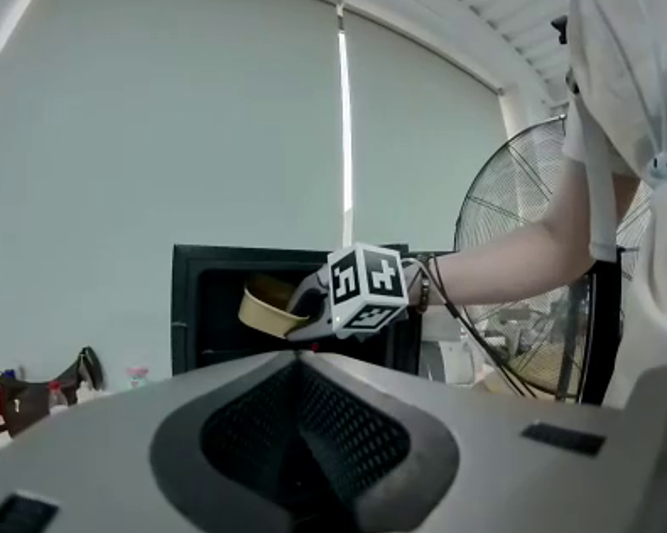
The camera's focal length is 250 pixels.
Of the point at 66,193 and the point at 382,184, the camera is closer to the point at 66,193.
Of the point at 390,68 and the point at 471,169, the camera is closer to the point at 390,68.
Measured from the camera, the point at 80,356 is 628 mm away.
